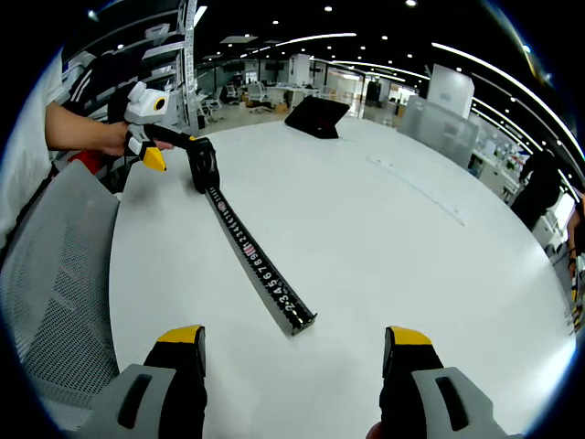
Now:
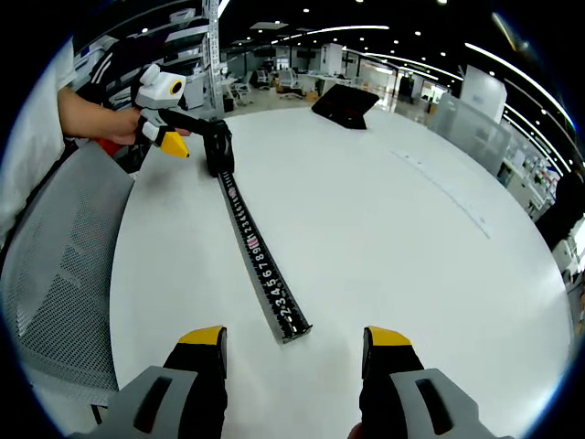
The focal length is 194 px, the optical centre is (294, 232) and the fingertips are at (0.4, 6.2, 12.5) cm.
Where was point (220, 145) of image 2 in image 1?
[207, 162]
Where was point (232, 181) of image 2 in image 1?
[220, 196]
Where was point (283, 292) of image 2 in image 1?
[285, 289]
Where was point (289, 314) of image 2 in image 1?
[293, 308]
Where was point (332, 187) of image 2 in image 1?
[313, 194]
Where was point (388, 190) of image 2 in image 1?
[365, 193]
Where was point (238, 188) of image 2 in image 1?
[227, 202]
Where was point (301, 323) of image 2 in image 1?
[306, 314]
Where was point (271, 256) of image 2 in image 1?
[270, 260]
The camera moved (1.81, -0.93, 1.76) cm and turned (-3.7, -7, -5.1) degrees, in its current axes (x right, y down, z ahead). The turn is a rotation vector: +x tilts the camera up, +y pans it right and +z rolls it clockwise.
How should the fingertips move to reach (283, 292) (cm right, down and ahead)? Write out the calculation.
In image 1: (285, 289)
Lens distortion: small
With the camera's turn undone = (285, 289) rotated by (3.7, 7, 5.1) degrees = (304, 276)
Parallax in x = 304 − 283 = 21 px
Pixels from centre = 304 − 294 = 10 px
Depth = (focal length × move right − pixels from centre × move ahead) / parallax = (194 × 1.81 − 10 × 1.76) / 21 = (351.14 − 17.6) / 21 = 333.54 / 21 = 15.9 cm
Right of the camera = (x − centre x) × depth / focal length = (283 − 294) × 15.9 / 194 = -0.9 cm
Down from the camera = (y − centre y) × depth / focal length = (292 − 232) × 15.9 / 194 = 4.9 cm
Offset = (right, down, depth) − fingertips = (-0.9, 4.9, 15.9) − (0.4, 6.2, 12.5) = (-1.3, -1.3, 3.4) cm
Is that point where the fingertips would close? no
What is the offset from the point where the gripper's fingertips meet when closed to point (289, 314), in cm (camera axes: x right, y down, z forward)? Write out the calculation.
In image 1: (293, 308)
Lens distortion: small
With the camera's turn undone = (293, 308) rotated by (3.7, 7, 5.1) degrees = (310, 295)
Parallax in x = 310 − 289 = 21 px
Pixels from centre = 310 − 294 = 16 px
Depth = (focal length × move right − pixels from centre × move ahead) / parallax = (194 × 1.81 − 16 × 1.76) / 21 = (351.14 − 28.16) / 21 = 322.98 / 21 = 15.4 cm
Right of the camera ≈ -0.5 cm
Down from the camera ≈ 6.9 cm
Offset = (right, down, depth) − fingertips = (-0.5, 6.9, 15.4) − (0.4, 6.2, 12.5) = (-0.9, 0.7, 2.9) cm
Is that point where the fingertips would close? no
